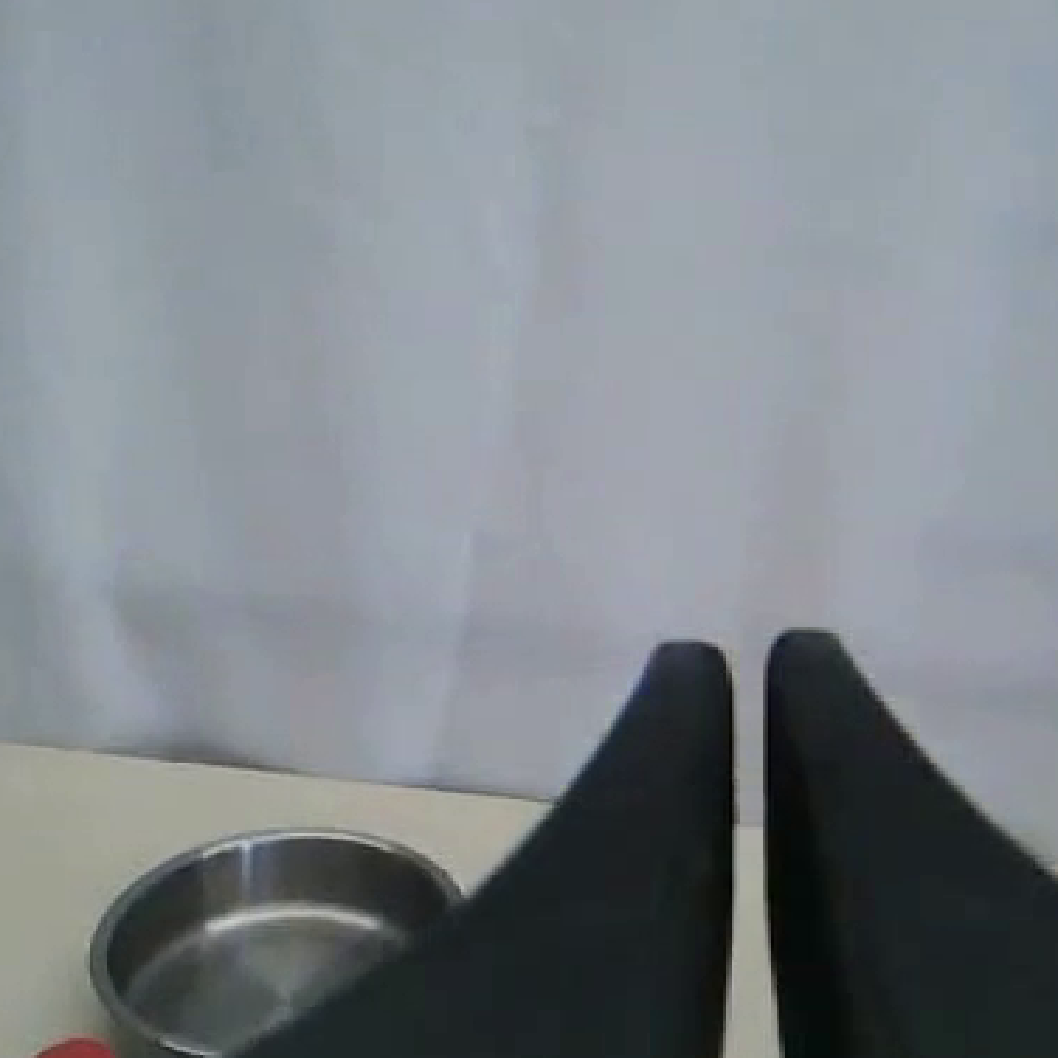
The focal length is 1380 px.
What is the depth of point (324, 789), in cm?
89.8
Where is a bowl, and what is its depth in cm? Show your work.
Location: (128, 955)
Edges: (108, 1015), (391, 841)
Span in the image = sqrt((391 - 108)^2 + (1015 - 841)^2) = 332 px
Actual span: about 17.5 cm
Depth = focal length * actual span / span in the image = 1380 * 17.5 / 332 = 72.7 cm
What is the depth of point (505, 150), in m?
0.792
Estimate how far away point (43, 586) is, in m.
0.894
